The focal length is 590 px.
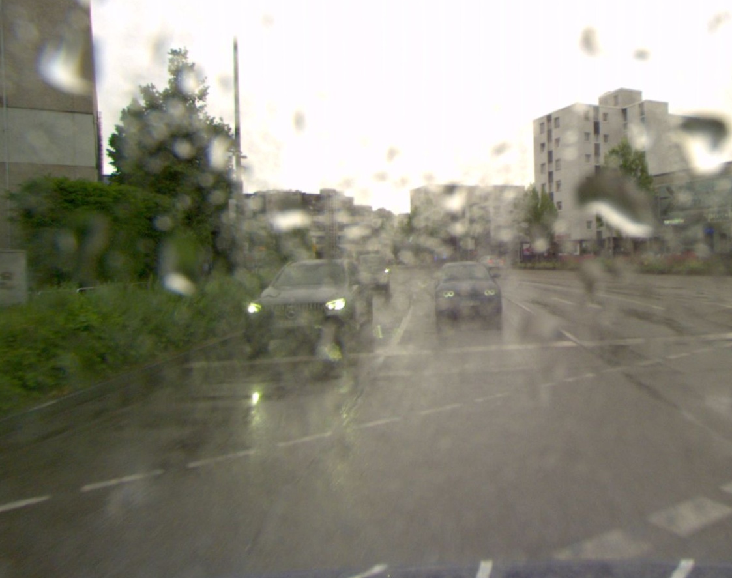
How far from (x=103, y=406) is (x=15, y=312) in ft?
7.59

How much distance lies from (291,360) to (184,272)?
17.9 meters

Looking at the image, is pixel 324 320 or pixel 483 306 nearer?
pixel 324 320

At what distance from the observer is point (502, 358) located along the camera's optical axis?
9515 mm

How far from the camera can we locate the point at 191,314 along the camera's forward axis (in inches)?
473

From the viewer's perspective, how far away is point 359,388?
8049mm

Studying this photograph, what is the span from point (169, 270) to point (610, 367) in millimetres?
17824

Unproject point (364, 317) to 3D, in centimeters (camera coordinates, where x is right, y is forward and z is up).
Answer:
(13, 1372, -64)

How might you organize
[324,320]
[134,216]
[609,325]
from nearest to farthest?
[324,320]
[609,325]
[134,216]

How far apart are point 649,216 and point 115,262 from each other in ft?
135

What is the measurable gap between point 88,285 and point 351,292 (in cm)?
956

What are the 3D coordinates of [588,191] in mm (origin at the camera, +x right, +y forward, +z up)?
(28142, 69576, 12179)

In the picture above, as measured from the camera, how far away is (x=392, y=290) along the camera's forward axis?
27.1 meters

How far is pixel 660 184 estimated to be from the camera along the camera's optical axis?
48.1m

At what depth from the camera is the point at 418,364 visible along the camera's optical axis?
30.8 feet

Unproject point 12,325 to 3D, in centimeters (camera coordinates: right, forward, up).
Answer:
(-409, 826, -42)

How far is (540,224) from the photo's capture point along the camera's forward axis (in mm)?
60846

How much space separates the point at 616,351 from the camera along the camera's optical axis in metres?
9.45

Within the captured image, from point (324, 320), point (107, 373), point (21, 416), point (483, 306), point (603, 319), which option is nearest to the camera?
point (21, 416)

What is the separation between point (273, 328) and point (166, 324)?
1.64 metres

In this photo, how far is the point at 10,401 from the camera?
7372 mm

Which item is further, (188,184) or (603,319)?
(188,184)

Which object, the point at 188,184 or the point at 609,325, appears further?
the point at 188,184
